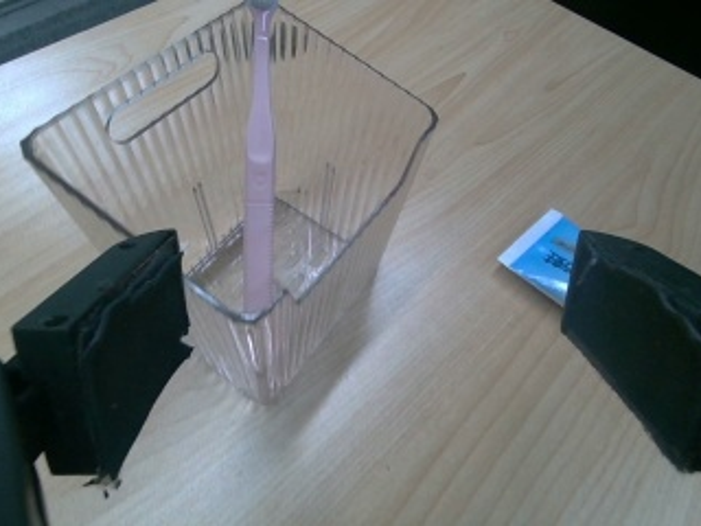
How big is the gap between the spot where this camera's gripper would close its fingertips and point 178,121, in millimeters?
121

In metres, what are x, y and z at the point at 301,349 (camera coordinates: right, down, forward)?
(-0.021, 0.037, 0.201)

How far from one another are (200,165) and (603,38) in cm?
37.3

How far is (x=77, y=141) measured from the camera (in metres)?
0.153

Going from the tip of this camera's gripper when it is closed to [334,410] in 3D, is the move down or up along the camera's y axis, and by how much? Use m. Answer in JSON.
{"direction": "down", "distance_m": 0.067}

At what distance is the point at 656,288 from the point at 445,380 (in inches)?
6.73

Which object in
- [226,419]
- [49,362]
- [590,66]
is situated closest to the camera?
[49,362]

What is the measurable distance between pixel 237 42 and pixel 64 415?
0.544 ft

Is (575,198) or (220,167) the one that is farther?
(575,198)

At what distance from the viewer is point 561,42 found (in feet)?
1.293

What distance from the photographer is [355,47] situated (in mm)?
364

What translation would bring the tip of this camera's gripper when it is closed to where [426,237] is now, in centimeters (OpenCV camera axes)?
(3.5, -1.7, 16.5)

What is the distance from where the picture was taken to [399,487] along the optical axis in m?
0.207

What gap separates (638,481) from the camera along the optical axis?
8.62 inches

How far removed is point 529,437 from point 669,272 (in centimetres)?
17.3

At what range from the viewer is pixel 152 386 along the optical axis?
7.9 cm

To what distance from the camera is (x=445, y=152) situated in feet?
1.031

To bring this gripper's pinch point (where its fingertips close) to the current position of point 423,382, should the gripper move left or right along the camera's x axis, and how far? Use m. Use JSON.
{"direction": "right", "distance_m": 0.027}

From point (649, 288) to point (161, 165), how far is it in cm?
17.4

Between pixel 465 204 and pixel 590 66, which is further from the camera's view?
pixel 590 66

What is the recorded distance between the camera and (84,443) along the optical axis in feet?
0.214

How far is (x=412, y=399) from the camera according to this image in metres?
0.227

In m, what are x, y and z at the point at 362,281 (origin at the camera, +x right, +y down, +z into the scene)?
(0.006, 0.009, 0.234)

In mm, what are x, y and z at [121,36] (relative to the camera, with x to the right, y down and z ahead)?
(-168, -166, 344)

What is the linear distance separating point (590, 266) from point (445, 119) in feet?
0.874

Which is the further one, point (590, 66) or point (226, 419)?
point (590, 66)

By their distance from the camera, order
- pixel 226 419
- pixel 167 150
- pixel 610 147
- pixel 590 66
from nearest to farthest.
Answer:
1. pixel 167 150
2. pixel 226 419
3. pixel 610 147
4. pixel 590 66
